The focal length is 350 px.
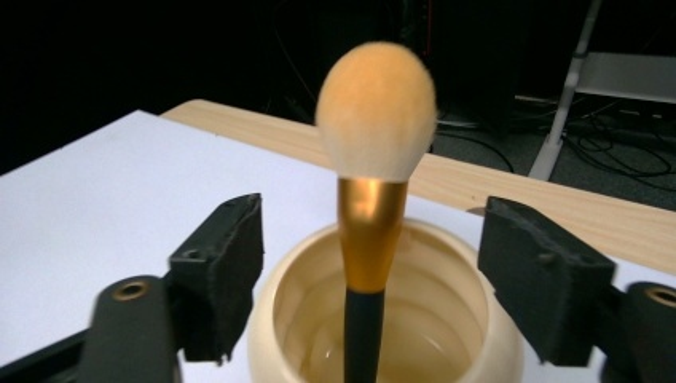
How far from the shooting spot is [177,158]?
0.422 meters

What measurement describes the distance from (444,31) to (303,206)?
1.475m

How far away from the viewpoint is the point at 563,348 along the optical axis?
67 mm

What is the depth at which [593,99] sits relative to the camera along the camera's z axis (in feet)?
5.022

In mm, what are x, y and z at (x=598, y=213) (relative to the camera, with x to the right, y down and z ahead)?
(228, 19, 300)

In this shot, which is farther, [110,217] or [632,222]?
[110,217]

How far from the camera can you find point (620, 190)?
4.186ft

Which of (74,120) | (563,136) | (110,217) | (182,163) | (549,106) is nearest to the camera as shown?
(110,217)

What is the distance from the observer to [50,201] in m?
0.386

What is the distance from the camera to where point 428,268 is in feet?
0.553

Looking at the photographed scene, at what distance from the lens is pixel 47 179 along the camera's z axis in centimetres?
42.4

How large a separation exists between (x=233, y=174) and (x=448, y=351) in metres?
0.281

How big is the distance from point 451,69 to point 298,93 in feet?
2.313

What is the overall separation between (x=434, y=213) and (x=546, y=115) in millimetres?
1643

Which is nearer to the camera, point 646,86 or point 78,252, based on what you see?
point 78,252

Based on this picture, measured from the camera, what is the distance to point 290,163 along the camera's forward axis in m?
0.383

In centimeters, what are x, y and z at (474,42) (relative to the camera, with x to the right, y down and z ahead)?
(54.8, -59.7, 138.3)

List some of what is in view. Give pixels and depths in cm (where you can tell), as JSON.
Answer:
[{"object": "makeup brush", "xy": [372, 160]}, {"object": "cream pot", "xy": [295, 318], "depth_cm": 15.9}]
